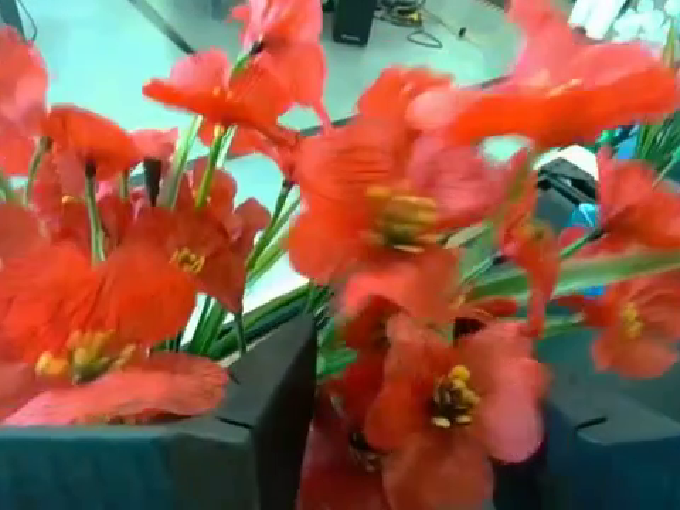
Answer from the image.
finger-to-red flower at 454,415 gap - 0.030 m
